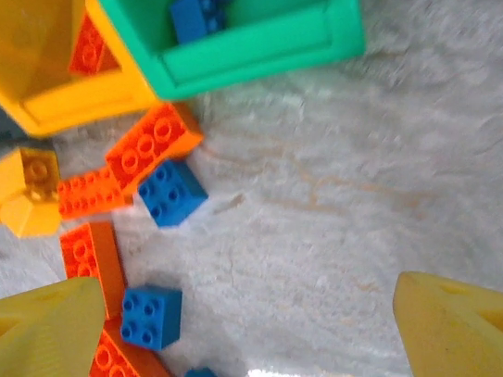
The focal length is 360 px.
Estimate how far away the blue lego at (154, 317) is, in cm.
22.3
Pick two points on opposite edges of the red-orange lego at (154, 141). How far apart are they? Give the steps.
Actual size ≈ 6.7 cm
Edge pixels: (112, 171), (192, 116)
Apparent size = √((192 - 112)² + (171 - 116)²) = 97 px
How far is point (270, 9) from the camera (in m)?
0.225
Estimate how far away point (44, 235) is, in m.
0.296
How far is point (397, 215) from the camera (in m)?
0.183
